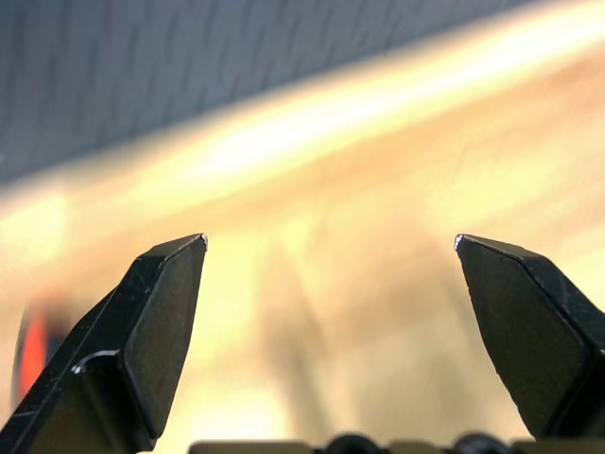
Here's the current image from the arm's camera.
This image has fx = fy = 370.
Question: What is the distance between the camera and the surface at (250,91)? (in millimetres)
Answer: Around 259 mm

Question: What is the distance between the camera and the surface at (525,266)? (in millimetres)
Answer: Around 76 mm

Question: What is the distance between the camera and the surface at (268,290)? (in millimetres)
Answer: Around 185 mm

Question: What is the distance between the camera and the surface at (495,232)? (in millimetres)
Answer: Around 181 mm

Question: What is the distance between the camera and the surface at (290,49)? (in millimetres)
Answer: Around 248 mm

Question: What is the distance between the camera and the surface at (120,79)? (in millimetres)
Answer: Around 227 mm

